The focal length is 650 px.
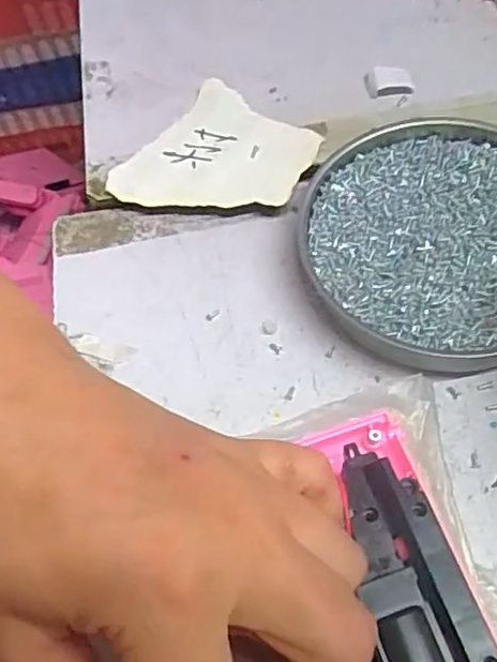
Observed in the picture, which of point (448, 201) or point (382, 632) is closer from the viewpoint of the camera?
point (382, 632)

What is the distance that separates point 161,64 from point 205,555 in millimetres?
336

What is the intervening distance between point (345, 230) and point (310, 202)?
22 mm

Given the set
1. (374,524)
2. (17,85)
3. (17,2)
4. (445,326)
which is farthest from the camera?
(17,85)

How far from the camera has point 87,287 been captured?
330 mm

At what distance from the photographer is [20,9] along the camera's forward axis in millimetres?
1083

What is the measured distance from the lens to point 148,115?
1.262 feet

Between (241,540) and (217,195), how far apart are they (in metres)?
0.220

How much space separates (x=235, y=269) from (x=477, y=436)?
0.467ft

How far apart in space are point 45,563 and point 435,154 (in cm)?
27.9

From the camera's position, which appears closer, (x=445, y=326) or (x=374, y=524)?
(x=374, y=524)

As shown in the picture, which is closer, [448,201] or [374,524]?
[374,524]

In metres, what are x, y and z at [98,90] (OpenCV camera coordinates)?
(-0.089, -0.142, 0.402)

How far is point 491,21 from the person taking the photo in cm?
40.6

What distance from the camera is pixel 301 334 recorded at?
306 millimetres

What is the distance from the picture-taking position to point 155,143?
1.210 ft

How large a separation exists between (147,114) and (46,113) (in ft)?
3.086

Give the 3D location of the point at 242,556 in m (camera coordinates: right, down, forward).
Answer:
(-0.001, 0.055, 0.157)

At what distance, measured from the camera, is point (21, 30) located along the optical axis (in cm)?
111.5

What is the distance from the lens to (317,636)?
15.6cm

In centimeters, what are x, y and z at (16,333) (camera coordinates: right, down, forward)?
(-6.4, 0.1, 18.5)

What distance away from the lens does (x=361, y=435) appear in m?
0.236

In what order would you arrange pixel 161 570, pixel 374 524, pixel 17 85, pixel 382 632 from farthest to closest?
pixel 17 85 > pixel 374 524 > pixel 382 632 > pixel 161 570
